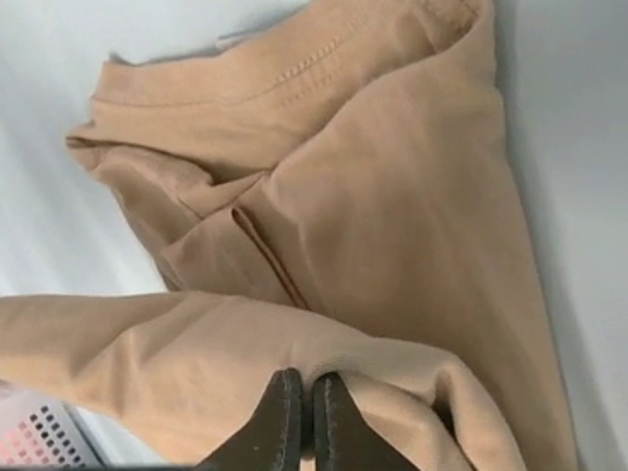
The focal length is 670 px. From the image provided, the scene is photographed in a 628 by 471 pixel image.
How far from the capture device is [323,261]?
0.26 meters

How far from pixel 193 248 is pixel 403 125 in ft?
0.48

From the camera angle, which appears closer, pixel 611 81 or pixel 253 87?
pixel 611 81

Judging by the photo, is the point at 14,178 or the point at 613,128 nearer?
the point at 613,128

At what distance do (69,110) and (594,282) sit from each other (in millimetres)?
292

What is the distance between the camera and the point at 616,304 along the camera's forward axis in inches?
8.12

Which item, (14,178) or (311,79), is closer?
(311,79)

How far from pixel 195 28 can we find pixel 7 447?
1.751 ft

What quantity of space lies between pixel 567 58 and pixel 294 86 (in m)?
0.09

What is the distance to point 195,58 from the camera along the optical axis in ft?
0.83

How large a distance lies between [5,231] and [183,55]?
0.35 m

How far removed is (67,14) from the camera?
0.33 metres

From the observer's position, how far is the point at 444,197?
0.22 metres

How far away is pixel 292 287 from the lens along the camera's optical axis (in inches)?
11.13

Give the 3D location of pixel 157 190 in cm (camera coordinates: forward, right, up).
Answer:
(30.5, -7.1, 2.0)

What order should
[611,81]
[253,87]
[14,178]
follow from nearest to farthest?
1. [611,81]
2. [253,87]
3. [14,178]

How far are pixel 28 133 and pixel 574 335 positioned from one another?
356 millimetres

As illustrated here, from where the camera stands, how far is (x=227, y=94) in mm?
246

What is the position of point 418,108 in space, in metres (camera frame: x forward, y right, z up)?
(0.196, 0.030, 0.036)

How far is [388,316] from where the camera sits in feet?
0.81

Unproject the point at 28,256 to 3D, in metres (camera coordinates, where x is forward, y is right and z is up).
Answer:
(0.549, -0.237, -0.018)

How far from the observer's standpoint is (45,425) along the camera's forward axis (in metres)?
0.66

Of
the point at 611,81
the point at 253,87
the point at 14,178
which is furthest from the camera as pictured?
the point at 14,178
